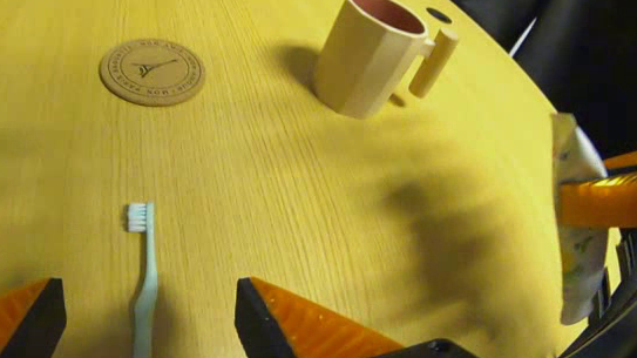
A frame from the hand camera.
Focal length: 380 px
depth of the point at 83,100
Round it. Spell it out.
Twenty-five centimetres.

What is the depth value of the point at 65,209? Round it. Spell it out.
Twenty centimetres.

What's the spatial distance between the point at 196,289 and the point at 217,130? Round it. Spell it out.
Fourteen centimetres.

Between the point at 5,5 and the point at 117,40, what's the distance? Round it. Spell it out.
Seventeen centimetres.

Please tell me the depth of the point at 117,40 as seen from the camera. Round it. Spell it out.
Thirty centimetres.

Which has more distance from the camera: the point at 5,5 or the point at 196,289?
The point at 5,5.

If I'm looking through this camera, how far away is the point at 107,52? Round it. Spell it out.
Twenty-nine centimetres.

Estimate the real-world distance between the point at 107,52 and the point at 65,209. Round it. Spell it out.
Nineteen centimetres.

